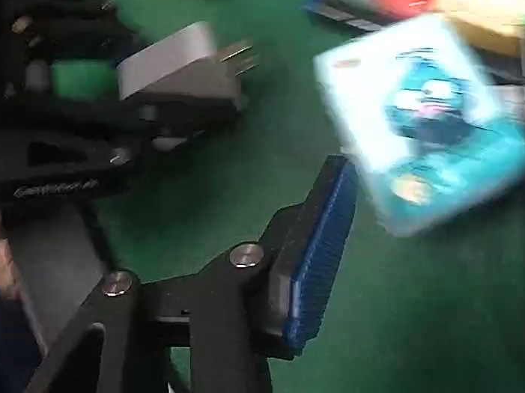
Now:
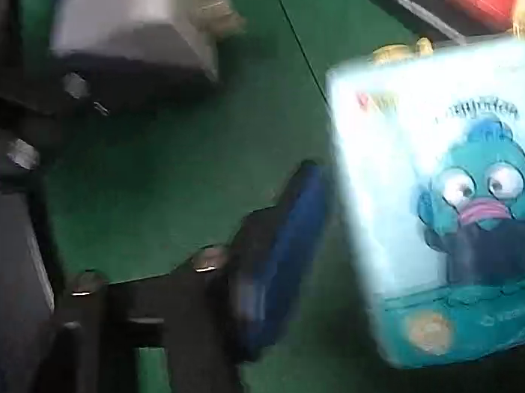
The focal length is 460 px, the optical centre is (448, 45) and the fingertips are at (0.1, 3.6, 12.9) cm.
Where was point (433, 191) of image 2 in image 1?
[397, 105]
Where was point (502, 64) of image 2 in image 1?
[422, 29]
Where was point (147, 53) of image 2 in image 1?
[194, 88]
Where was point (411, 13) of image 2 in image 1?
[363, 29]
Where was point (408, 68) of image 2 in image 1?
[364, 41]
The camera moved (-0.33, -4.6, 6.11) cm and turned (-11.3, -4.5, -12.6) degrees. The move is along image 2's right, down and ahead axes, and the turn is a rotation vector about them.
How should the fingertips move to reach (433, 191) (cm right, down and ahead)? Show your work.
Same point in image 1: (397, 105)
Lens distortion: small
Without the rotation = (397, 105) rotated by (11.3, 4.5, 12.6) degrees = (431, 6)
Shift in y = 6 - 191 = -185 px
Pixels from centre = 6 - 45 = -39 px
Depth = (focal length * move down - pixels from centre * move ahead) / shift = (460 * (-4.6) - (-39) * 6.11) / (-185) = (-2116 - (-238.29)) / (-185) = -1877.71 / (-185) = 10.1 cm
Right of the camera = (x - centre x) * depth / focal length = (433 - 448) * 10.1 / 460 = -0.3 cm
Down from the camera = (y - centre y) * depth / focal length = (191 - 45) * 10.1 / 460 = 3.2 cm
Offset = (right, down, depth) - fingertips = (-0.3, 3.2, 10.1) - (0.1, 3.6, 12.9) = (-0.4, -0.4, -2.8) cm
Between the fingers? maybe
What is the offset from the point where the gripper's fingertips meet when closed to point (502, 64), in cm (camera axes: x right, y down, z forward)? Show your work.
Same point in image 1: (422, 29)
Lens distortion: small
Without the rotation = (422, 29) rotated by (11.3, 4.5, 12.6) degrees = (472, -64)
Shift in y = -64 - 64 = -128 px
Pixels from centre = -64 - 45 = -109 px
Depth = (focal length * move down - pixels from centre * move ahead) / shift = (460 * (-4.6) - (-109) * 6.11) / (-128) = (-2116 - (-665.99)) / (-128) = -1450.01 / (-128) = 11.3 cm
Right of the camera = (x - centre x) * depth / focal length = (502 - 448) * 11.3 / 460 = 1.3 cm
Down from the camera = (y - centre y) * depth / focal length = (64 - 45) * 11.3 / 460 = 0.5 cm
Offset = (right, down, depth) - fingertips = (1.3, 0.5, 11.3) - (0.1, 3.6, 12.9) = (1.2, -3.1, -1.6) cm
Between the fingers? no
